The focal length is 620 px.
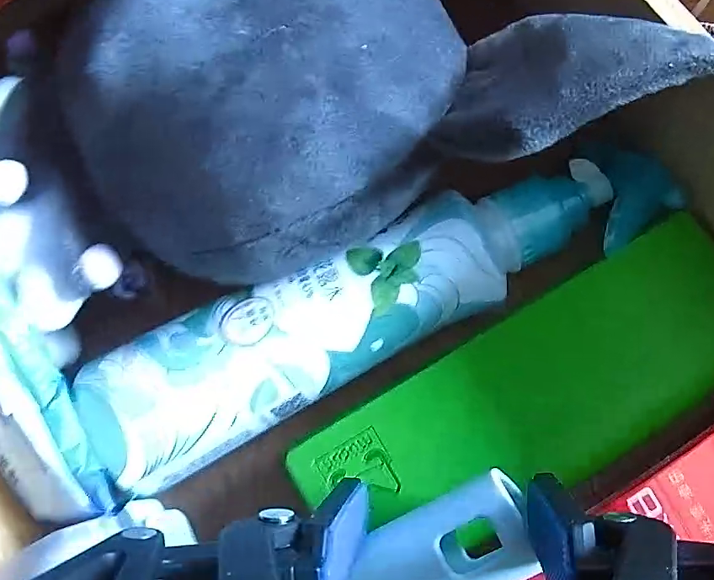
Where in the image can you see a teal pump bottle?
(304, 338)

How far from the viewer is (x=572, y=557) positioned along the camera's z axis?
3.46 inches

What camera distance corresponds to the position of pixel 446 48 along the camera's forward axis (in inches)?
8.37

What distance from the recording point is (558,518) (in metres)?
0.099

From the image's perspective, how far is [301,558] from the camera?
99 mm

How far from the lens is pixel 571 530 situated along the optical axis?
92 mm

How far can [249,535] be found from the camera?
0.088 meters

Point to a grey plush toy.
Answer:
[253,85]

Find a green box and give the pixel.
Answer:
(539, 372)
